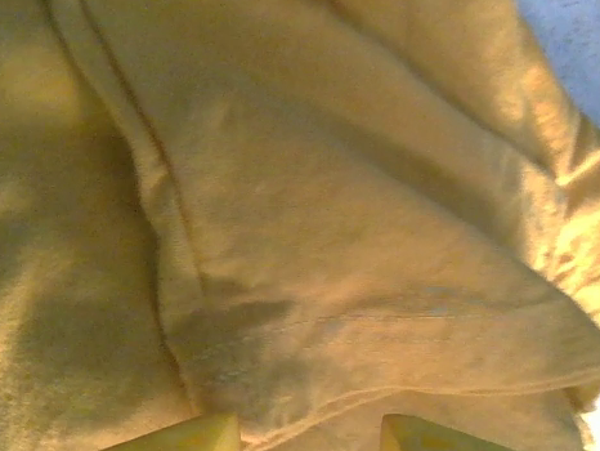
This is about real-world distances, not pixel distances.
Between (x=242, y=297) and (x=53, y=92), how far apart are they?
0.175ft

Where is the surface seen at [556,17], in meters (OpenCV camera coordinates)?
(0.108, -0.087, 0.214)

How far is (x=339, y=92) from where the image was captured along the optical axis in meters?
0.120

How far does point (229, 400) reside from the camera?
4.02 inches

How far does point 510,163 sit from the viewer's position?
172 mm

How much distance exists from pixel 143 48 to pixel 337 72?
4.6 cm

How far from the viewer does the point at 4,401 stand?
8.8cm

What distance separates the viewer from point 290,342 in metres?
0.115

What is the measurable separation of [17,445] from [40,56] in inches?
2.74

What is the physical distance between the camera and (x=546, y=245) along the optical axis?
198 millimetres

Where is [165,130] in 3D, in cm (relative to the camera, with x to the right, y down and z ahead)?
(-2.4, -1.7, 9.1)

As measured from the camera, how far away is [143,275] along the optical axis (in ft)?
0.333

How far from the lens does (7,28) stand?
85 mm

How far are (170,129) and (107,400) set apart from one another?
0.054 meters

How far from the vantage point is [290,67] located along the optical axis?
11.1 centimetres

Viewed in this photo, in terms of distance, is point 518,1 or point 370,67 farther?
point 518,1

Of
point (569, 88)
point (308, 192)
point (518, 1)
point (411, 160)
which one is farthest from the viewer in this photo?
point (569, 88)

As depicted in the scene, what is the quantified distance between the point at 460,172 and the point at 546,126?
0.224 feet

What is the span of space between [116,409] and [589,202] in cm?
21.1

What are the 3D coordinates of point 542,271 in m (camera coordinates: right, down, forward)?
(0.101, 0.019, 0.206)

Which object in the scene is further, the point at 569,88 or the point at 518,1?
the point at 569,88

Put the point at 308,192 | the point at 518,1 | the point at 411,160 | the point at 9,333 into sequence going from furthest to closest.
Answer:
the point at 518,1, the point at 411,160, the point at 308,192, the point at 9,333

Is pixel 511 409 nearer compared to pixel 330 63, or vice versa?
pixel 330 63
